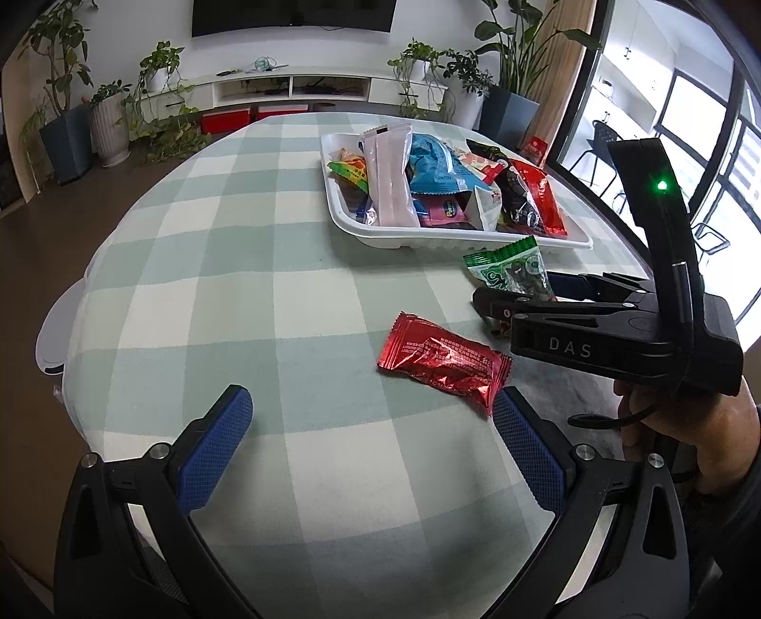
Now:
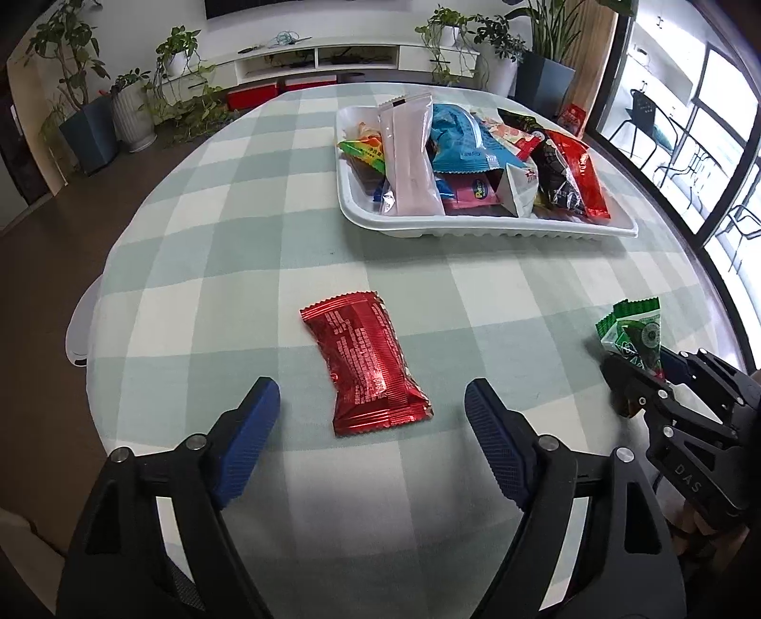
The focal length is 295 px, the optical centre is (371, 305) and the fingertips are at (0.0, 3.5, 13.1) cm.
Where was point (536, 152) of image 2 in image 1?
[500, 177]
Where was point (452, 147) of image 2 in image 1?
[427, 171]
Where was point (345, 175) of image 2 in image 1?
[334, 191]
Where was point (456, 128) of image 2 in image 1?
[431, 155]
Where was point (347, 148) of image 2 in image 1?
[336, 168]
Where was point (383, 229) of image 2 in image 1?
[370, 237]
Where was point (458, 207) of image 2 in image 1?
[431, 224]
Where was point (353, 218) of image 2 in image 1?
[344, 226]
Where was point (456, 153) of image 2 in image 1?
[430, 176]
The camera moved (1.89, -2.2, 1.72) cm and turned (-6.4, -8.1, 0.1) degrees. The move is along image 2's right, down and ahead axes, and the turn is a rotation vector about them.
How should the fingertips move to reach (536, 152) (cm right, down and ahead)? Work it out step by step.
Match in image 1: (500, 177)
Lens distortion: too large to triangulate
Estimated depth ≈ 21.8 cm
Right of the camera ≈ 15.5 cm
Down from the camera ≈ -14.4 cm
Offset = (right, down, depth) − fingertips = (15.5, -14.4, 21.8) − (0.0, 3.5, 13.1) = (15.5, -17.9, 8.7) cm
If I closed now, would that point be between the fingertips? no
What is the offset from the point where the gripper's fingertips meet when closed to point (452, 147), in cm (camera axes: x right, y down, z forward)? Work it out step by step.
Match in image 1: (427, 171)
Lens distortion: too large to triangulate
Estimated depth ≈ 19.1 cm
Right of the camera ≈ 6.1 cm
Down from the camera ≈ -11.8 cm
Offset = (right, down, depth) − fingertips = (6.1, -11.8, 19.1) − (0.0, 3.5, 13.1) = (6.1, -15.3, 6.0) cm
If I closed now, would that point be between the fingertips? no
